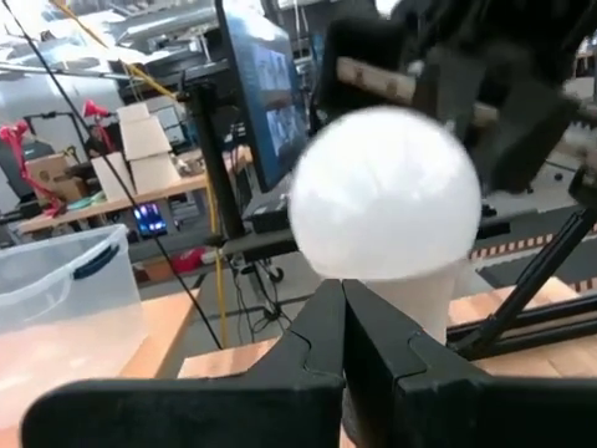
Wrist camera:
Point (97, 212) lies at roughly 217.8 centimetres from the camera.
Point (35, 159) lies at roughly 225.7 centimetres from the camera.
Point (233, 52) lies at roughly 83.3 centimetres from the camera.
Point (417, 191) lies at roughly 11.0 centimetres from the camera.
Point (330, 274) lies at roughly 11.8 centimetres from the camera.
Point (25, 354) lies at roughly 66.6 centimetres from the camera.
In this image, the depth of point (95, 212) is roughly 217.9 centimetres.
Taking depth into account, point (25, 354) and point (95, 212) are 166.6 centimetres apart.
